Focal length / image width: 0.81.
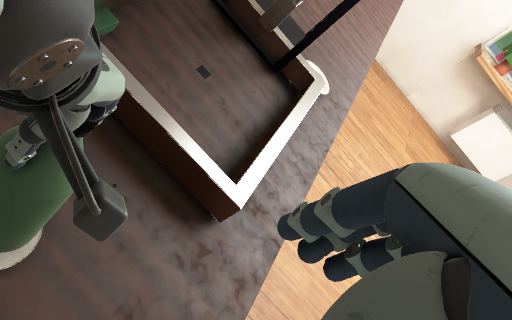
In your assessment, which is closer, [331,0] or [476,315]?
[476,315]

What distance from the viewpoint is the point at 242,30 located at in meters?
0.974

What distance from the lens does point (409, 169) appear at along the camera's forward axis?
0.371 feet

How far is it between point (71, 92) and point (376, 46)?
5.138 feet

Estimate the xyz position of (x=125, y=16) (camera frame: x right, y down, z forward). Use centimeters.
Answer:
(-23.6, -25.9, 75.4)

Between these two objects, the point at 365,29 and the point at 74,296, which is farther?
the point at 365,29

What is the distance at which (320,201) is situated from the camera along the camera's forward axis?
0.156 metres

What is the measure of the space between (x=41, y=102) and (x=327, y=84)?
3.290ft

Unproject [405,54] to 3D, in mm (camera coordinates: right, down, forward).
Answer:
(1496, -1055, 4179)

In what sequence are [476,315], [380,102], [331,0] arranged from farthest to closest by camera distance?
[380,102], [331,0], [476,315]

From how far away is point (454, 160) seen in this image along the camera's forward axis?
175.31 inches

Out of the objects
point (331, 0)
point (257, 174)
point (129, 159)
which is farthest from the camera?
point (331, 0)

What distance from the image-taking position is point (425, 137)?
4198 millimetres

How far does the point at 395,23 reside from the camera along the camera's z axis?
4.067 m

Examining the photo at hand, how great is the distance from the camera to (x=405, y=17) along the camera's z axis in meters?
4.005

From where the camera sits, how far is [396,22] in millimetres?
4058

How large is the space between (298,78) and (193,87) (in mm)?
316

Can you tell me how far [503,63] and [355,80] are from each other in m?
3.044

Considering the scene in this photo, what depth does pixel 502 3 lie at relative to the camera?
3.650 m

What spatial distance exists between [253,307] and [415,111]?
3.290m

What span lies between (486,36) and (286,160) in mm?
3770

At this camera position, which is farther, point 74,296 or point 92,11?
point 74,296

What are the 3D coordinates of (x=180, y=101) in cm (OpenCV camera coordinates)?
(-13.4, -10.4, 74.3)
